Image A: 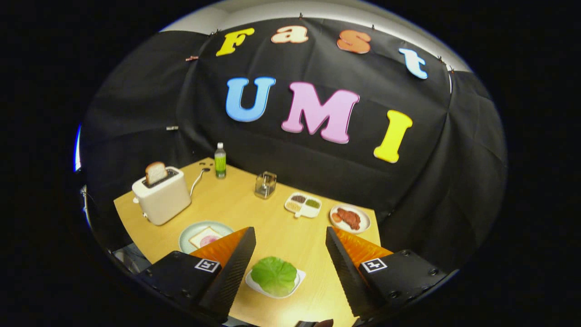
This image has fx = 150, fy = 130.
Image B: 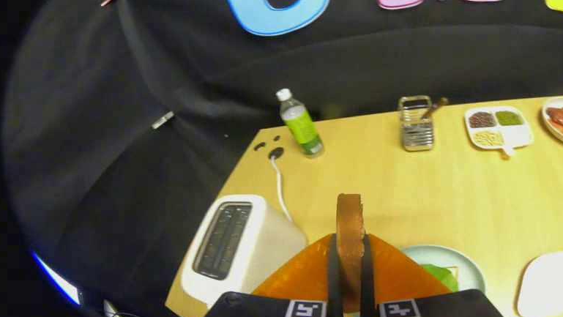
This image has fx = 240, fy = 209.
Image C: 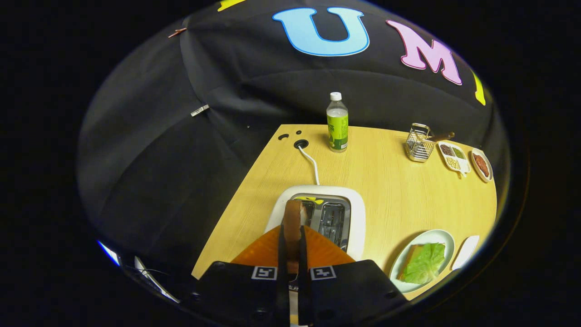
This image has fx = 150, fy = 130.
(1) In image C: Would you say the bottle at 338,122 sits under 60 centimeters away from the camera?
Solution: Yes
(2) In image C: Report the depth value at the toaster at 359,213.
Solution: Around 15.8 centimeters.
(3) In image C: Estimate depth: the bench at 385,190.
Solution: It's roughly 34.1 centimeters from the lens.
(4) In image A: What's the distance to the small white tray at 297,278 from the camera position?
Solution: Around 30.0 centimeters.
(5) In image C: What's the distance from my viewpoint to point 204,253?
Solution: I'd say 30.0 centimeters.
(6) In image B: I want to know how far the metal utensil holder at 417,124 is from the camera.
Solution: 47.1 centimeters, roughly.
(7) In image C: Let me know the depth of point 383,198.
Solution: Roughly 32.5 centimeters.
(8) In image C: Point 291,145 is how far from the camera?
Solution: 56.5 centimeters, roughly.
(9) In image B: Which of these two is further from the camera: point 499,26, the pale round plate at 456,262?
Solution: Point 499,26 is more distant.
